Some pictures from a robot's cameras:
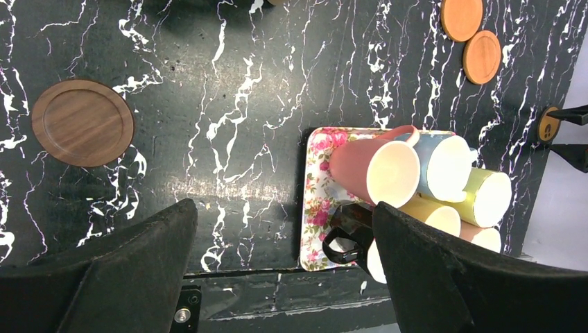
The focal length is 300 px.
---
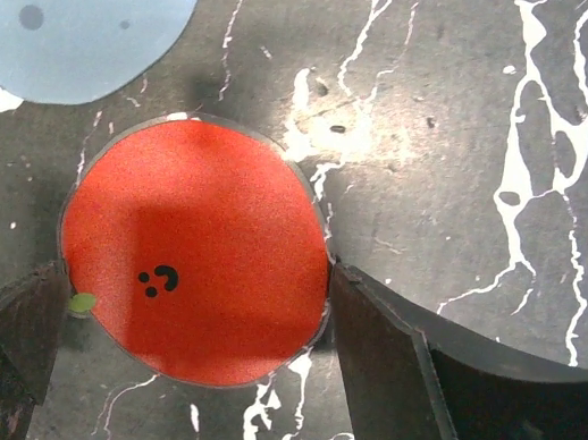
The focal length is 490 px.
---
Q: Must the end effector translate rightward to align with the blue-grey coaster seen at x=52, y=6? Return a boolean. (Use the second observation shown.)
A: false
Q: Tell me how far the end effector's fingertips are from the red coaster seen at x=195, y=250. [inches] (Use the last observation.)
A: 0.3 in
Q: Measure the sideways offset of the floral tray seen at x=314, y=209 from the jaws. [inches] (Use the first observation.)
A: right 1.6 in
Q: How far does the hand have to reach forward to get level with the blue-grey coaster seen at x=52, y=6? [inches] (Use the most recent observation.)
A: 2.0 in
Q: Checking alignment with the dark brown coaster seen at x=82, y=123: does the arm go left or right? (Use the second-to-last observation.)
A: left
